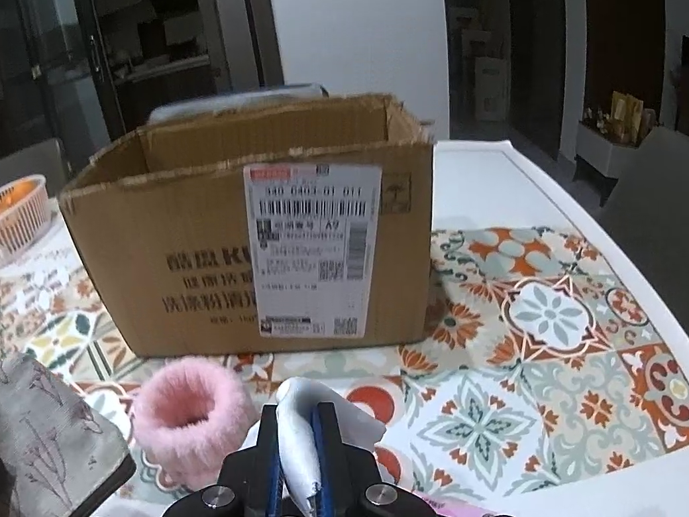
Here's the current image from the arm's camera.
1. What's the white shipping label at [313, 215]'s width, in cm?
Roughly 7.2 centimetres.
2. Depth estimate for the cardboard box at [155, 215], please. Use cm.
Somewhere near 22.5 centimetres.
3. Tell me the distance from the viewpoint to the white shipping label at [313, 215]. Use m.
That's 0.222 metres.
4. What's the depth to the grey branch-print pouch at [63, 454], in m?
I'd estimate 0.147 metres.
